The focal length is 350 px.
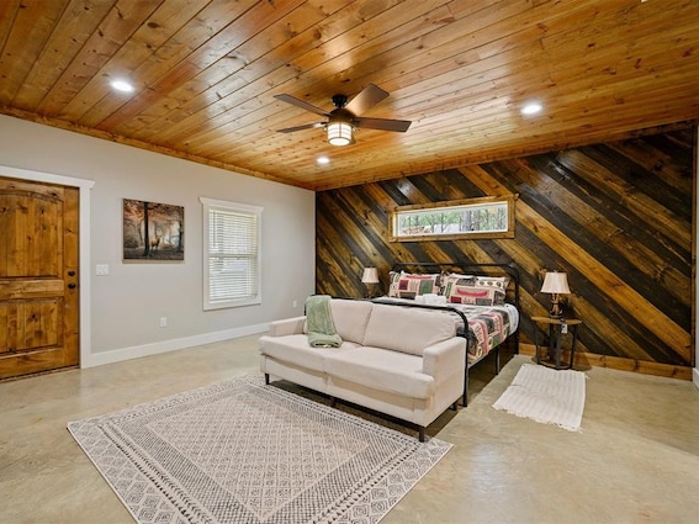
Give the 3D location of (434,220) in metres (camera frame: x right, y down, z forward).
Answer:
(1.33, -0.66, 5.60)

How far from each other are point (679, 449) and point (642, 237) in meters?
2.47

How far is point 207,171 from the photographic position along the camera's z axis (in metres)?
5.12

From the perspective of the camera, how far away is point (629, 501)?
1850mm

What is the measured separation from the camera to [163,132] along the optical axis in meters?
4.06

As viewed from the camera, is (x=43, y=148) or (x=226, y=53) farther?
(x=43, y=148)

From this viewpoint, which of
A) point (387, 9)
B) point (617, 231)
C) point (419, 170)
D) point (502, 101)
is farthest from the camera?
point (419, 170)

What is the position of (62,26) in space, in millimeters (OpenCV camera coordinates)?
(-1825, -1493, 2203)

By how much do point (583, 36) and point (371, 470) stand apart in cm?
300

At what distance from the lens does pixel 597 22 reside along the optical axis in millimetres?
2177

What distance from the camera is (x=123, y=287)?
4267 mm

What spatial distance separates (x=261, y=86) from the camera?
294 cm

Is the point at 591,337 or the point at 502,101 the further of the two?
the point at 591,337

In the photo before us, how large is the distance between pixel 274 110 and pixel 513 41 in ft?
6.83

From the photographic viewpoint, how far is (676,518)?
68.2 inches

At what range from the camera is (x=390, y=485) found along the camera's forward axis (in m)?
1.93

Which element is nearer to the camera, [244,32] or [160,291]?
[244,32]

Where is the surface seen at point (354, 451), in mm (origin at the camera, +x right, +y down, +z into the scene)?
(28, 1207, 2251)

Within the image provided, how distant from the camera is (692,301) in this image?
12.3 feet

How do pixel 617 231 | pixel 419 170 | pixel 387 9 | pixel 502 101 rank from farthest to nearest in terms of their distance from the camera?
pixel 419 170
pixel 617 231
pixel 502 101
pixel 387 9

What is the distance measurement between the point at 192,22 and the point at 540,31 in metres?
2.17

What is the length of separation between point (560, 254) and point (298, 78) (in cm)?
373

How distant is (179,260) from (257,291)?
4.62ft
